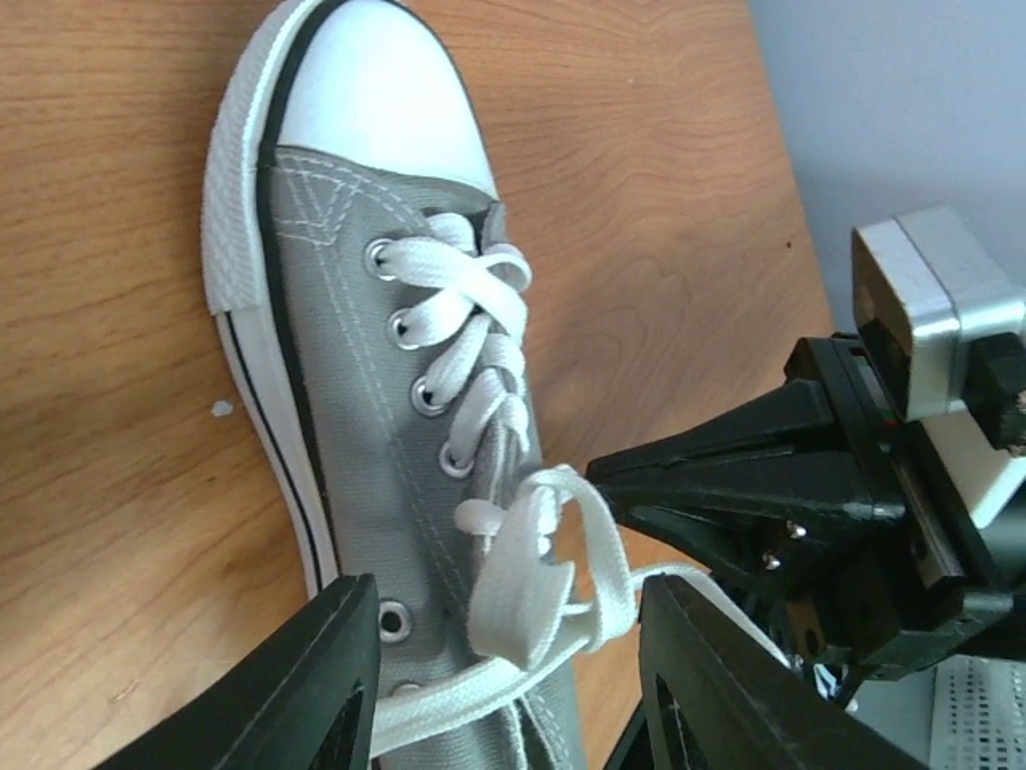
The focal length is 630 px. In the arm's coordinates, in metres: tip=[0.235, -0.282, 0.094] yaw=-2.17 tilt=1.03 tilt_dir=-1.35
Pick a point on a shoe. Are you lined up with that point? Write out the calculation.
Shoe: at (364, 276)
Where the gripper would land if it went straight down: (246, 588)
Error right in the picture ≈ -0.002 m
Error up in the picture ≈ 0.067 m
Picture right, in the arm's axes = (cos(yaw), sin(yaw)) = (cos(-2.17), sin(-2.17)) = (-0.564, -0.826)
Picture up, in the arm's axes = (-sin(yaw), cos(yaw)) = (0.826, -0.564)
Move = error right × picture right + error up × picture up = -0.002 × (-0.564, -0.826) + 0.067 × (0.826, -0.564) = (0.056, -0.036) m
New position = tip + move = (0.235, -0.282) + (0.056, -0.036) = (0.291, -0.318) m
Length of the move = √(0.056² + (-0.036)²) = 0.067 m
Lined up (within 0.02 m)? 0.067 ≥ 0.02, so no
